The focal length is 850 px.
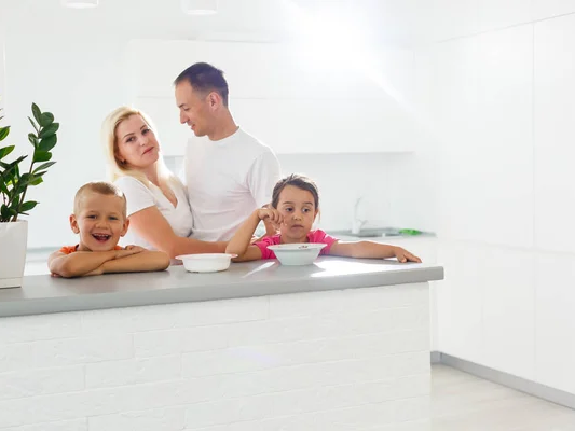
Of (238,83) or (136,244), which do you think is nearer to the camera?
(136,244)

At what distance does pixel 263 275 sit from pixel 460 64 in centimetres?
328

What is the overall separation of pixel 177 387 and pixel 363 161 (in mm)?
3935

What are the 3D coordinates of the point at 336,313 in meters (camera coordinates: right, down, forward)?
(0.14, 0.28, 2.48)

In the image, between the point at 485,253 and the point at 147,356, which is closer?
the point at 147,356

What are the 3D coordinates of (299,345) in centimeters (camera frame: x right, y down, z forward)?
(3, 37, 244)

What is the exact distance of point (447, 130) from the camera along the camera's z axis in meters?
5.48

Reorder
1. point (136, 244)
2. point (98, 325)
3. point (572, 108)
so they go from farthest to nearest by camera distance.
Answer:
point (572, 108)
point (136, 244)
point (98, 325)

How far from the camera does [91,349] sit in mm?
2203

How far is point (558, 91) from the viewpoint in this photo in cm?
460

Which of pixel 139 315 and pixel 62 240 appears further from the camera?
pixel 62 240

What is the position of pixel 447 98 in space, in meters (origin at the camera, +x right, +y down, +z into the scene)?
(1.03, -0.75, 5.47)

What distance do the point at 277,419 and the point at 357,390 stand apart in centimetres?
27

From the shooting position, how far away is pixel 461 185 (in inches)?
211

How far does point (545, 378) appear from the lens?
187 inches

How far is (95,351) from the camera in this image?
221 centimetres

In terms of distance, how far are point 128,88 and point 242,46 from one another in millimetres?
732

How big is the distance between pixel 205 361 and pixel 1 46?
3336 mm

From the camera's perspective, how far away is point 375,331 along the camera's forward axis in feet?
8.33

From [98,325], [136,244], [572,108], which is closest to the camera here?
[98,325]

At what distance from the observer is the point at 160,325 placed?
227 centimetres

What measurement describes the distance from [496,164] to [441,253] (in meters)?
0.74

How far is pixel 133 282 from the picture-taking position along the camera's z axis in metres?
2.36
